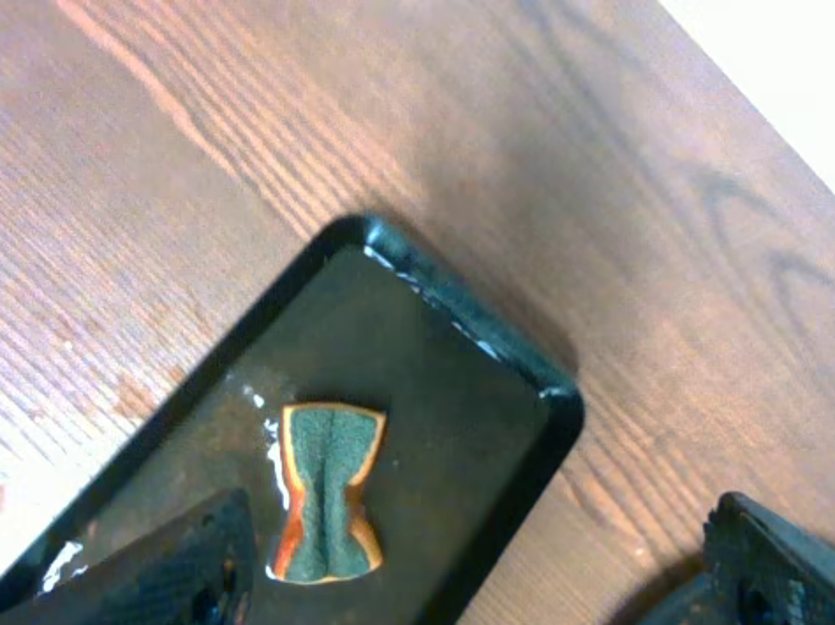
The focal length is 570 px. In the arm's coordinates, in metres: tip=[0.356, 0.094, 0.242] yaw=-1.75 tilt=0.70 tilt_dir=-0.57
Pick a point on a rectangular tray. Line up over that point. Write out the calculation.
Rectangular tray: pixel (365, 333)
Going straight down, the gripper lands at: (349, 451)
Gap right in the picture ≈ 0.009 m
Gap up in the picture ≈ 0.069 m
Picture right, in the arm's axes = (cos(yaw), sin(yaw)) = (cos(-1.75), sin(-1.75)) = (-0.178, -0.984)
Picture up, in the arm's axes = (-sin(yaw), cos(yaw)) = (0.984, -0.178)
Move = gap right × picture right + gap up × picture up = 0.009 × (-0.178, -0.984) + 0.069 × (0.984, -0.178) = (0.066, -0.021) m
Target = tip + move = (0.356, 0.094) + (0.066, -0.021) = (0.422, 0.073) m
Length of the move = √(0.066² + (-0.021)²) = 0.069 m
Lined up before the move (within 0.02 m)? 0.069 ≥ 0.02, so no
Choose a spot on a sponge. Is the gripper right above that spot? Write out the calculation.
Sponge: pixel (330, 432)
Going straight down, the gripper lands at: (349, 451)
Gap right in the picture ≈ -0.011 m
Gap up in the picture ≈ 0.010 m
Picture right, in the arm's axes = (cos(yaw), sin(yaw)) = (cos(-1.75), sin(-1.75)) = (-0.178, -0.984)
Picture up, in the arm's axes = (-sin(yaw), cos(yaw)) = (0.984, -0.178)
Move = gap right × picture right + gap up × picture up = -0.011 × (-0.178, -0.984) + 0.010 × (0.984, -0.178) = (0.012, 0.009) m
Target = tip + move = (0.356, 0.094) + (0.012, 0.009) = (0.368, 0.103) m
Length of the move = √(0.012² + 0.009²) = 0.015 m
Lined up (within 0.02 m)? 0.015 < 0.02, so yes
